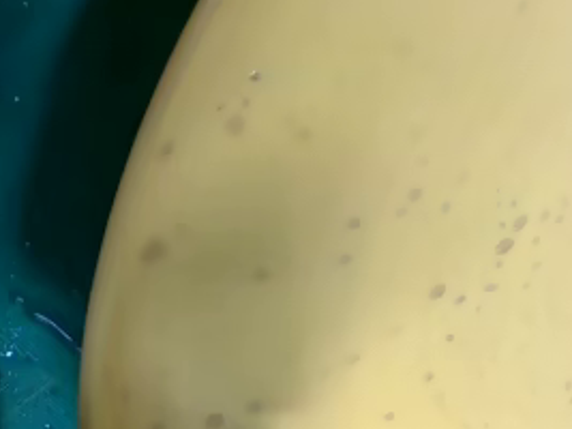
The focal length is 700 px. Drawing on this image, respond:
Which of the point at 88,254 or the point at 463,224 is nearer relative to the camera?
the point at 88,254

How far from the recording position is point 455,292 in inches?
4.58

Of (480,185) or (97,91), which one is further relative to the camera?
(480,185)

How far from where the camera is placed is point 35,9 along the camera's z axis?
7.3 cm

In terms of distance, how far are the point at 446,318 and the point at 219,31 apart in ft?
0.204

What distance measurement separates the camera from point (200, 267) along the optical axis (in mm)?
92

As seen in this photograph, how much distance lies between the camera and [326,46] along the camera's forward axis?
89 mm

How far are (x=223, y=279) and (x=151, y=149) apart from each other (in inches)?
0.85

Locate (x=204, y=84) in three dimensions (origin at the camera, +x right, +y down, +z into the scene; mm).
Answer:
(-10, -15, 83)

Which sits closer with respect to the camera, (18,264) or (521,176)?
(18,264)

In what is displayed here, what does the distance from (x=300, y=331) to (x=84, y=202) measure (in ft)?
0.127

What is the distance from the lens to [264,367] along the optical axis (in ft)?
0.340

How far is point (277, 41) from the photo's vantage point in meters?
0.085

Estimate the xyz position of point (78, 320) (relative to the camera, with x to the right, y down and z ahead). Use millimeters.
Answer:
(-28, 14, 91)

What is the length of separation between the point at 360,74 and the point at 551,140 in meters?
0.036

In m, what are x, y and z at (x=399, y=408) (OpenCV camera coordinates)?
(0.019, 0.033, 0.121)

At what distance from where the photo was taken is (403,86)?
0.096 m

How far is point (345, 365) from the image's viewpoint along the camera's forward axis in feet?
0.366

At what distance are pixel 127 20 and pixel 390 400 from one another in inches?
2.99

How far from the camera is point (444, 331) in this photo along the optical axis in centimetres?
11.9

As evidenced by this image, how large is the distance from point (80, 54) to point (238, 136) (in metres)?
0.022
